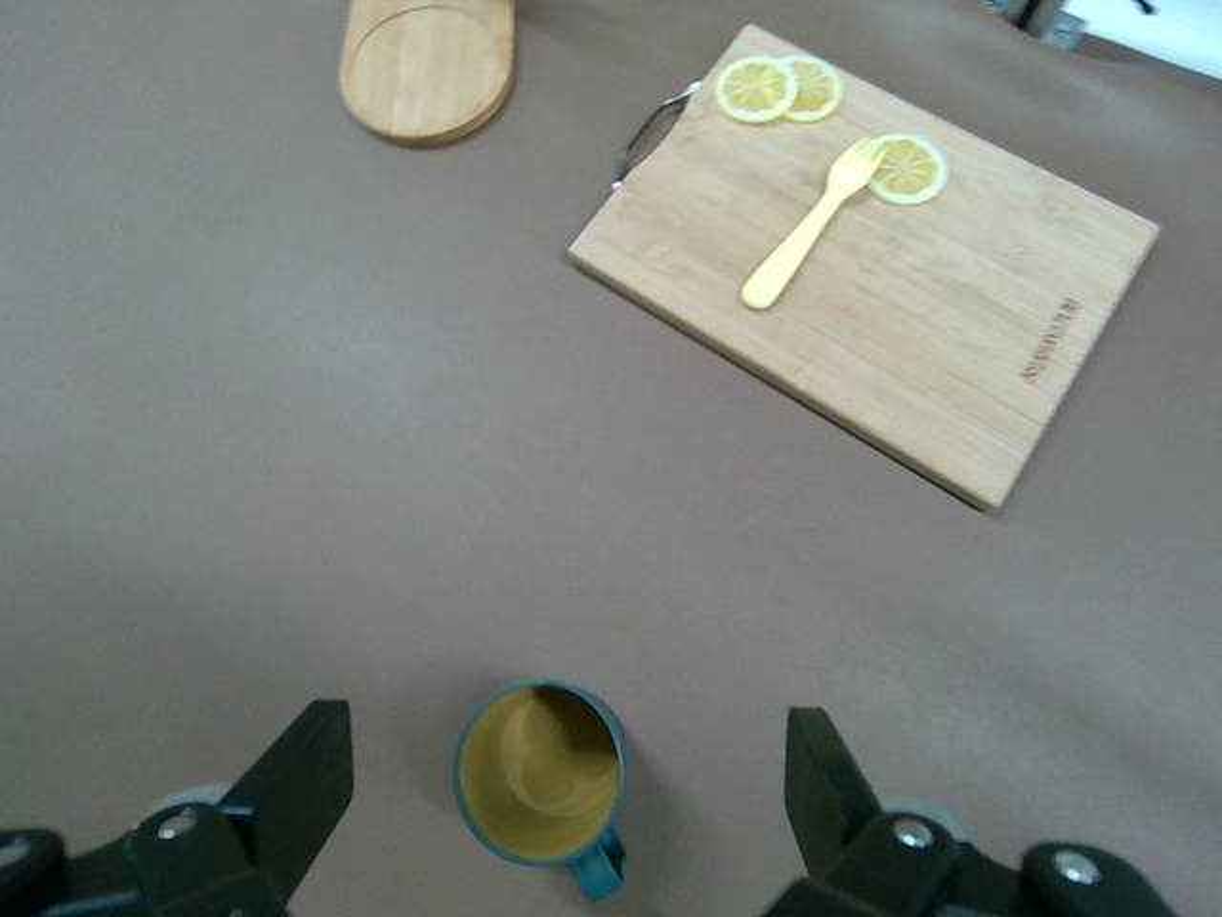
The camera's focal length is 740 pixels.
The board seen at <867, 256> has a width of 324 millimeters.
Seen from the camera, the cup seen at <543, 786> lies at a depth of 421 millimeters.
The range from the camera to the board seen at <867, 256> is 503 millimeters.
